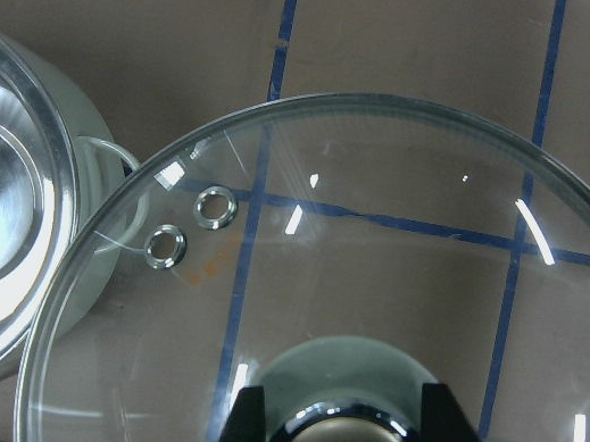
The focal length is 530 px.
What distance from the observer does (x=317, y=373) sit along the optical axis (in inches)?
5.90

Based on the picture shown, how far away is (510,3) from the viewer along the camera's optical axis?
1.520 feet

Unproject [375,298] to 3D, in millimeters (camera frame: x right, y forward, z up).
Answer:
(68, 446, -65)

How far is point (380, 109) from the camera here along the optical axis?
203 millimetres

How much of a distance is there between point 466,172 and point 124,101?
0.937ft

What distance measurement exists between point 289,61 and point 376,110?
0.262 m

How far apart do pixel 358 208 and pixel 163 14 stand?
0.742 ft

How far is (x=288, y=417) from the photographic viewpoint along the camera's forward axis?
0.449 feet

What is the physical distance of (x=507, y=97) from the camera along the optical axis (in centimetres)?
46.4

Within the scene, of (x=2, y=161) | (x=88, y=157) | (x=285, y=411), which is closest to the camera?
(x=285, y=411)

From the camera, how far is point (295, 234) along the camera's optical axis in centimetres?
41.3

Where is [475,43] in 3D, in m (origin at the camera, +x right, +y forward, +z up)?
(0.158, 0.461, 0.155)

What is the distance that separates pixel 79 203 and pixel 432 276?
0.938ft

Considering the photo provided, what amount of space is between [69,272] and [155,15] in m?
0.303

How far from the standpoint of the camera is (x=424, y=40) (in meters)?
0.457

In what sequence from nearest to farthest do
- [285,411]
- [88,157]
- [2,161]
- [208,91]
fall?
[285,411], [88,157], [2,161], [208,91]

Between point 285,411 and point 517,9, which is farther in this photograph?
point 517,9

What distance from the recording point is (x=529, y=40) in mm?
465

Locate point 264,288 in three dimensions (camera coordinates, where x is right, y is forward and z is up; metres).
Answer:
(-0.025, 0.424, -0.054)

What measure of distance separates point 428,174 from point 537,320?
167mm

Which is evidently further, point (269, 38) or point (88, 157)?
point (269, 38)

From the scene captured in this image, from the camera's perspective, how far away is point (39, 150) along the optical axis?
0.377 m
